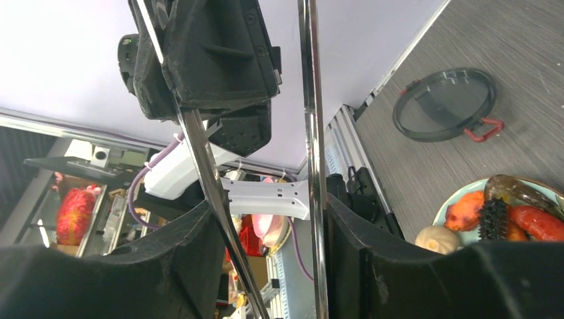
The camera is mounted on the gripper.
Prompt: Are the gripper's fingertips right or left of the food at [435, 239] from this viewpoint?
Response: Left

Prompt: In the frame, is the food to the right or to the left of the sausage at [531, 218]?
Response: Left

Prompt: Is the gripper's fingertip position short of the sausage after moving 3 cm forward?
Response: Yes

